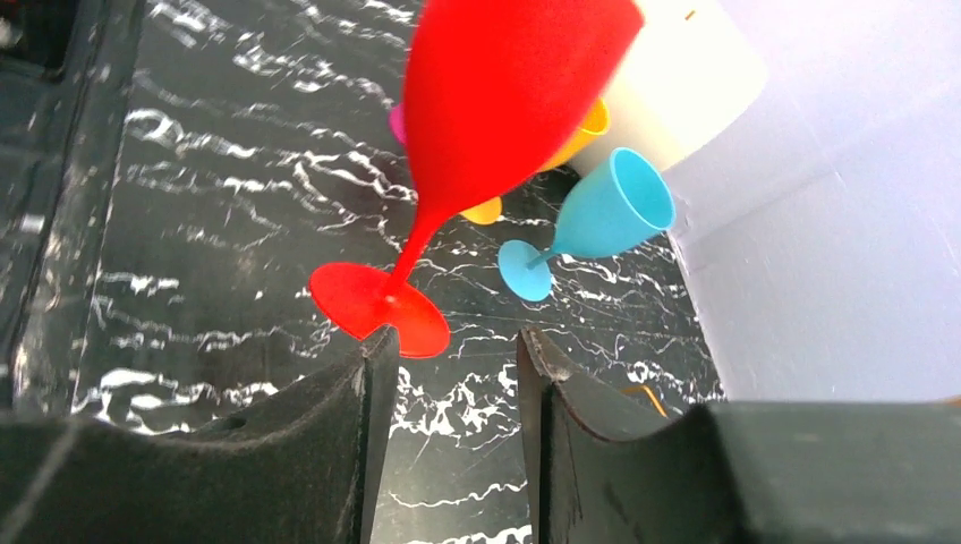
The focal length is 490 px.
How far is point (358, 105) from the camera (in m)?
0.510
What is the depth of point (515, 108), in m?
0.181
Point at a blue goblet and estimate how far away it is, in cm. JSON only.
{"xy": [619, 203], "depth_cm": 40.4}
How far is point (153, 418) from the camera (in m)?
0.292
